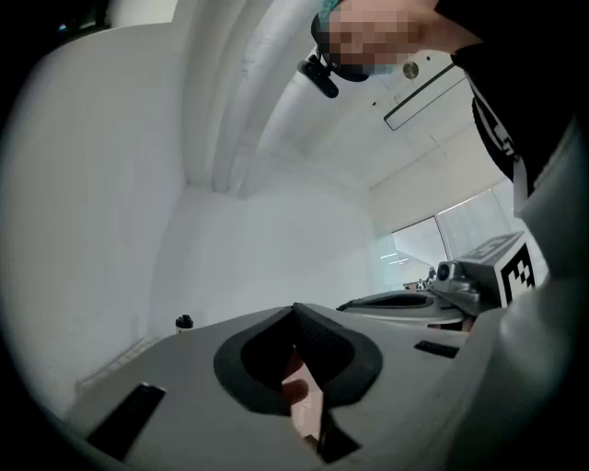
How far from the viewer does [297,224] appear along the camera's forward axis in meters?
1.37

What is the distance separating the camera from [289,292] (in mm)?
1056

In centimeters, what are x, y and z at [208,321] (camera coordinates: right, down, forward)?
(-52.7, 53.0, 68.6)

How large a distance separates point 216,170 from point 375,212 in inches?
112.20

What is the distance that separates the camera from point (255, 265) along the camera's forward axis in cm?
98.7

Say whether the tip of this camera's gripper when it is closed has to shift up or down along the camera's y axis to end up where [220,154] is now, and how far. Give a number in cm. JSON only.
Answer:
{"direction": "up", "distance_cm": 56.6}

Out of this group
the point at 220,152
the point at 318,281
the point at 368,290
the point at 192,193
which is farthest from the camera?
the point at 368,290

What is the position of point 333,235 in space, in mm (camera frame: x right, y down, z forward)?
(466, -1, 1623)

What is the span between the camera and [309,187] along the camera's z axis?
1720 millimetres

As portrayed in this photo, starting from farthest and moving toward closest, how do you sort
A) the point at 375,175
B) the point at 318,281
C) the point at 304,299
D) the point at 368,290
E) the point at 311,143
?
the point at 375,175 → the point at 311,143 → the point at 368,290 → the point at 318,281 → the point at 304,299

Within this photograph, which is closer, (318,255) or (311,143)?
(318,255)

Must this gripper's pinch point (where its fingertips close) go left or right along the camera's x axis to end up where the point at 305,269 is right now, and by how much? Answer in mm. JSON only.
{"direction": "right", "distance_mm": 85}

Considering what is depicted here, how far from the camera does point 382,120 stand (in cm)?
139.6

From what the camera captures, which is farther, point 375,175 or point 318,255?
point 375,175

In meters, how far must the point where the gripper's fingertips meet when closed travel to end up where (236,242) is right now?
0.96

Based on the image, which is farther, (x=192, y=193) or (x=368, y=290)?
(x=368, y=290)

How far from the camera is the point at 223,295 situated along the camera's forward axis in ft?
2.60

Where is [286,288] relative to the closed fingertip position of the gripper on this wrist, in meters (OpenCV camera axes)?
(-0.072, 0.370, 0.946)

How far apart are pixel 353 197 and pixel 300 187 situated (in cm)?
125.9

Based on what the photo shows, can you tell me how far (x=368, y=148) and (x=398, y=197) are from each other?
1123mm

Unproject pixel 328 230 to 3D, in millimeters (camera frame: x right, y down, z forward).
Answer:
(391, -55, 1594)

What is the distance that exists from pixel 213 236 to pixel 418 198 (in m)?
3.09

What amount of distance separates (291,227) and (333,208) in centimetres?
82.9

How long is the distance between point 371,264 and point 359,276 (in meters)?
0.42

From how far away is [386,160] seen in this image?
2002 mm

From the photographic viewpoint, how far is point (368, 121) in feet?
4.81

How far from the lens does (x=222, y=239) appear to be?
913mm
